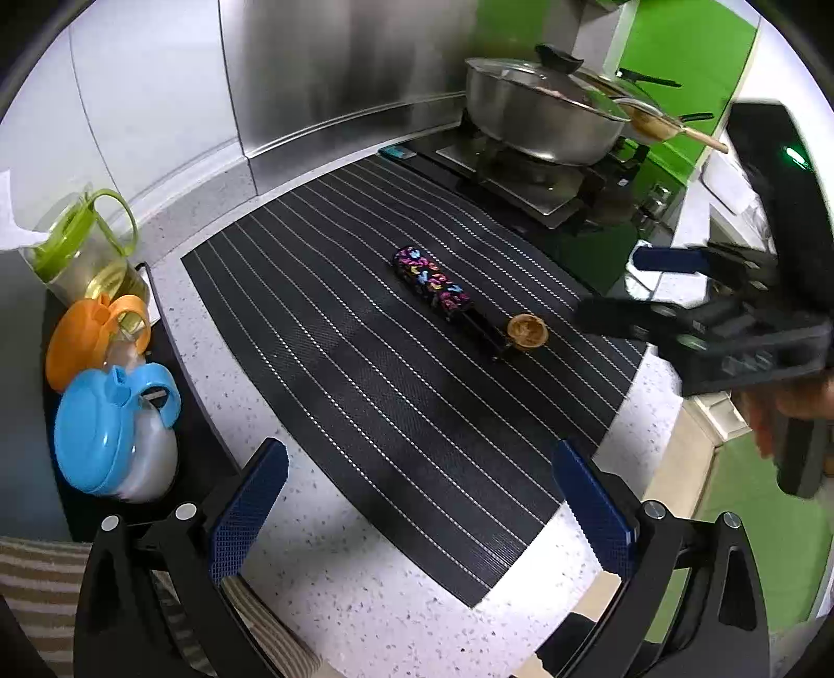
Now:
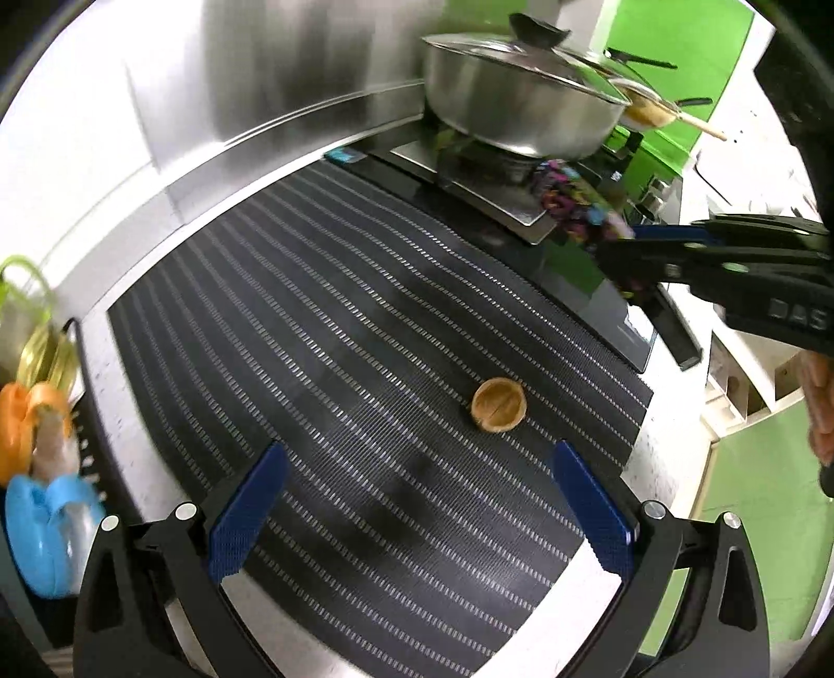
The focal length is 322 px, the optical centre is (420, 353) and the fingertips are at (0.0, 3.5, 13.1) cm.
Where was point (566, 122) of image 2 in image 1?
[577, 134]
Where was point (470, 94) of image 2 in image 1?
[503, 109]
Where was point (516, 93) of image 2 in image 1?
[538, 111]
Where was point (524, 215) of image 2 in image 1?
[544, 206]
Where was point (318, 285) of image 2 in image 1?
[363, 259]
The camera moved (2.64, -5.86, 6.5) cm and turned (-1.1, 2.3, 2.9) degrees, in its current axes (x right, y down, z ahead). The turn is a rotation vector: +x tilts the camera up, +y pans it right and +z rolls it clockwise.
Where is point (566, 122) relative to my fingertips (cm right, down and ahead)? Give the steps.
Same point in image 1: (577, 134)
Lens distortion: too large to triangulate
Depth ~ 19.8 cm
Right of the camera ~ 12.3 cm
Down from the camera ~ -19.5 cm
From the fingertips = (right, down, depth) - fingertips = (12.3, -19.5, 19.8) - (0.0, 3.5, 13.1) = (12.3, -23.0, 6.7) cm
Would closing now pinch that exact spot? no
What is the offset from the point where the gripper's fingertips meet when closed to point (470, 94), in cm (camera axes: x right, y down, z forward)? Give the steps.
Same point in image 1: (503, 109)
Lens distortion: too large to triangulate
Depth ~ 20.5 cm
Right of the camera ~ 4.3 cm
Down from the camera ~ -22.0 cm
From the fingertips = (right, down, depth) - fingertips = (4.3, -22.0, 20.5) - (0.0, 3.5, 13.1) = (4.3, -25.5, 7.4) cm
Would closing now pinch that exact spot? no
